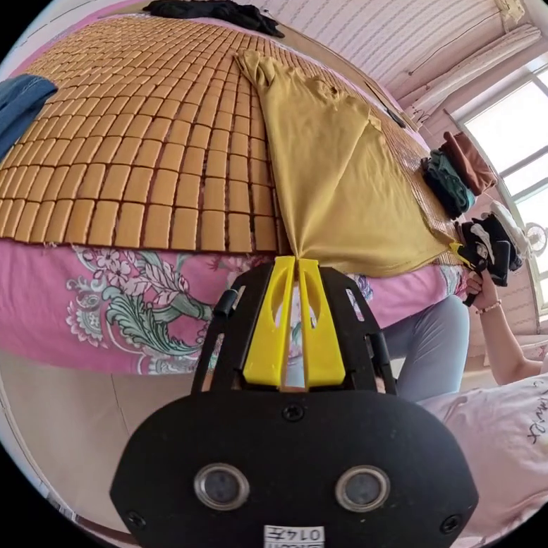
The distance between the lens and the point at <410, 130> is 101.3 centimetres.
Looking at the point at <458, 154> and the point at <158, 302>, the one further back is the point at <458, 154>.
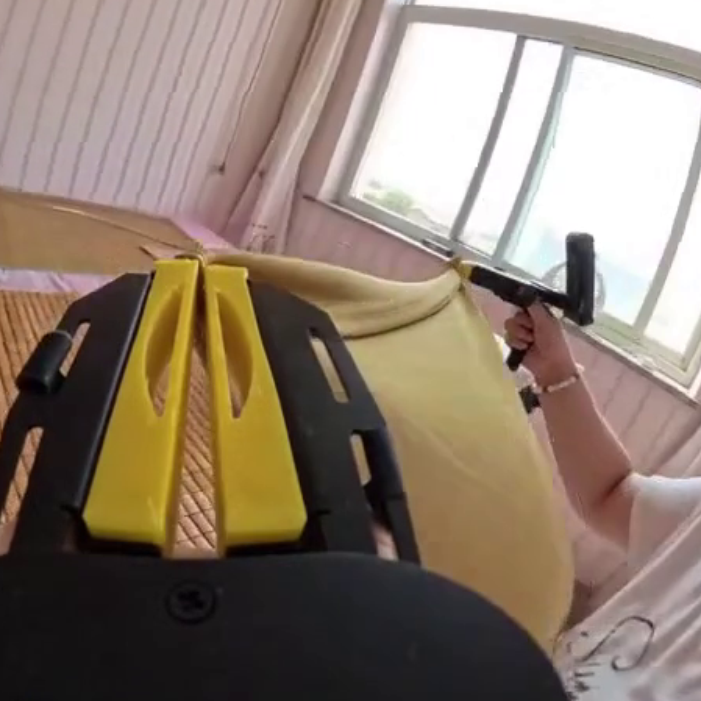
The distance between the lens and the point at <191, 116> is 228.1 centimetres.
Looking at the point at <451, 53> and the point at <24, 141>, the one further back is the point at <451, 53>.
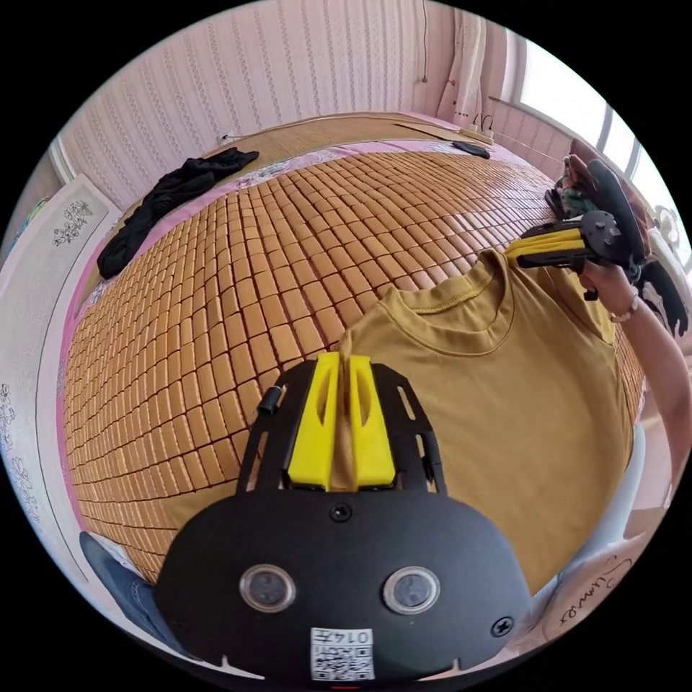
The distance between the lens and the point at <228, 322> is 21.9 centimetres.
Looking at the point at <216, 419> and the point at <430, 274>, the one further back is the point at <430, 274>.
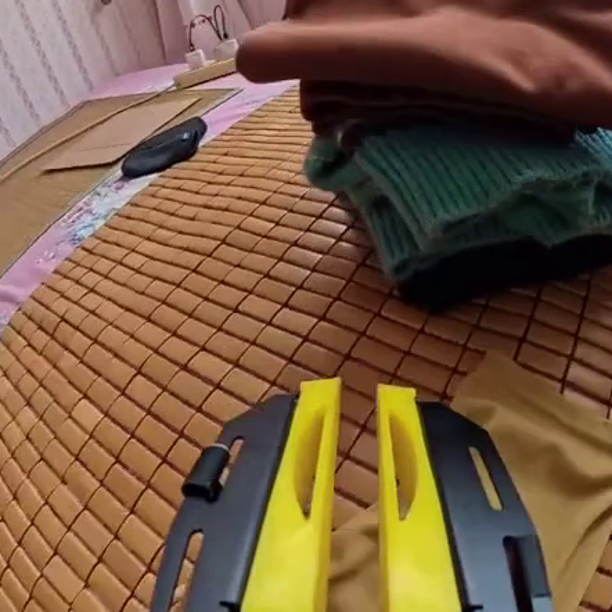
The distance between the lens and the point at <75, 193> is 75.9 centimetres.
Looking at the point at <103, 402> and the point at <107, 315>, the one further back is the point at <107, 315>.
